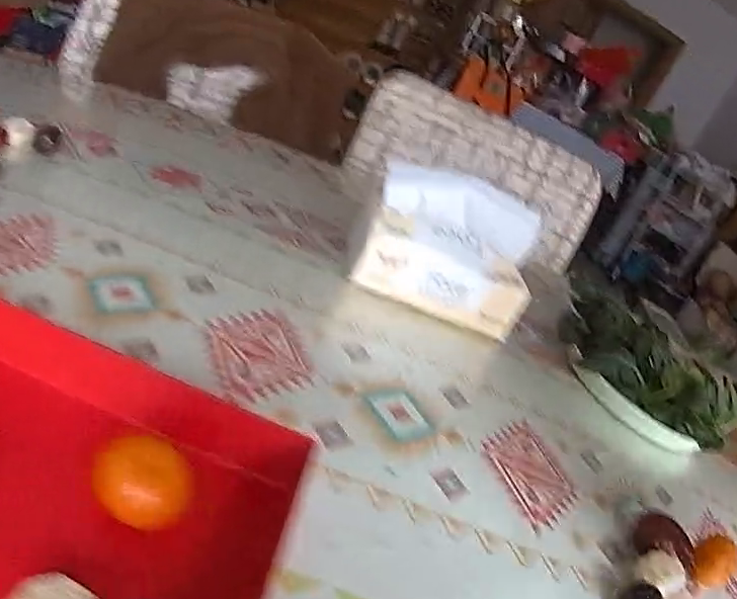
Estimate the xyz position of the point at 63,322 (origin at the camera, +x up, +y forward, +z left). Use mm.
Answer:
(-6, 315, 167)

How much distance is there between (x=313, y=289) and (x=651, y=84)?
4.81 m

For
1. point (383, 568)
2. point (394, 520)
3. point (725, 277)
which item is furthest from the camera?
point (725, 277)

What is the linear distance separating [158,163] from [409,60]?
3.04 metres

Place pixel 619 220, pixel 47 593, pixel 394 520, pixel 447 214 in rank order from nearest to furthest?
1. pixel 47 593
2. pixel 394 520
3. pixel 447 214
4. pixel 619 220

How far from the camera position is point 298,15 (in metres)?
3.51

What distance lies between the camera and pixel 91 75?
88.5 centimetres

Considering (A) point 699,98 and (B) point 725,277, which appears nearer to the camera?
(B) point 725,277

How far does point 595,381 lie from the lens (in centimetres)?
50.0

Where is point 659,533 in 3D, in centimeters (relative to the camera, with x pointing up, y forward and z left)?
(-13.5, 32.8, -17.8)

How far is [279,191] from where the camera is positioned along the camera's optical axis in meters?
0.60

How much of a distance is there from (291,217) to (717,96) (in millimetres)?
4914

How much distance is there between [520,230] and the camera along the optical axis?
50.4cm

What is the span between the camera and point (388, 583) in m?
0.25

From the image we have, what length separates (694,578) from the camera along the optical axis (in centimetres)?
33.8

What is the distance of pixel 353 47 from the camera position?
3535 millimetres

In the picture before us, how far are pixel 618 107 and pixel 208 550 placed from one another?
3.04m

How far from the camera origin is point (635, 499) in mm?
395

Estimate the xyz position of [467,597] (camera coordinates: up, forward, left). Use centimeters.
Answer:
(-13.7, 26.2, -4.6)

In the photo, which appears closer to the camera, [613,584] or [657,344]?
[613,584]

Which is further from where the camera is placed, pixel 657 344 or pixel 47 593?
pixel 657 344

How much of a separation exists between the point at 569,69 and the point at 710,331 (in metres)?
1.62

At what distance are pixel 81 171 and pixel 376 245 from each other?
0.26 m
